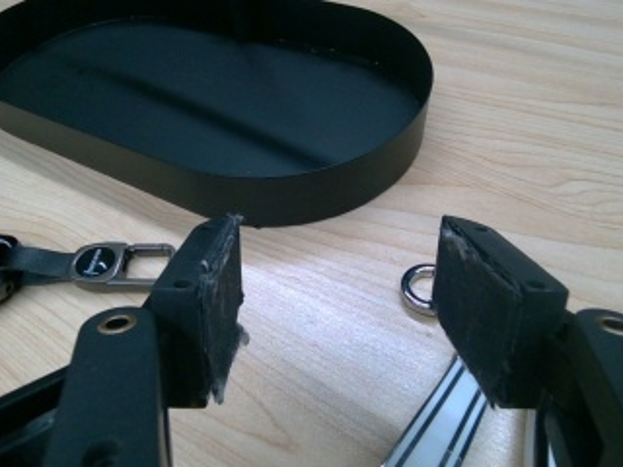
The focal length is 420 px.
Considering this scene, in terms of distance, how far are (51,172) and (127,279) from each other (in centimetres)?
9.8

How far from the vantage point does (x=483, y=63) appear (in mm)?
262

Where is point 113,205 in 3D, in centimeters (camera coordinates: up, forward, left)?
(1.4, 20.2, 9.5)

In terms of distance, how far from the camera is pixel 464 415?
12.5 cm

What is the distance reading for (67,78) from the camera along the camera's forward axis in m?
0.278

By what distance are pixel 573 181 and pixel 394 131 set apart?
0.086m

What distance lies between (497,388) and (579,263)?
11.5 centimetres

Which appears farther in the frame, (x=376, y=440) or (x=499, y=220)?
(x=499, y=220)

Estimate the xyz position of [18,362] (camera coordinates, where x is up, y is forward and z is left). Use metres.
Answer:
(-0.048, 0.153, 0.108)

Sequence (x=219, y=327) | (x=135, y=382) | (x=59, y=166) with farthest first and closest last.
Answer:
(x=59, y=166), (x=219, y=327), (x=135, y=382)

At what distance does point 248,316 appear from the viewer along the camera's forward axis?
6.28 inches

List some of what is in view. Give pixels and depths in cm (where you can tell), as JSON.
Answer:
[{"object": "metal ring", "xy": [417, 288]}, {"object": "striped silver strip", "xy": [439, 429], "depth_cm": 12.4}]

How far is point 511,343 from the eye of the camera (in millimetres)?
73

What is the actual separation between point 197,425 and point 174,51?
0.250 metres

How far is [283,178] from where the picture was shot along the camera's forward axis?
0.163 metres

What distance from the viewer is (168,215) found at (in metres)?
0.196

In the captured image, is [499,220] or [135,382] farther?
[499,220]

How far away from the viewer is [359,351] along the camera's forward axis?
148mm
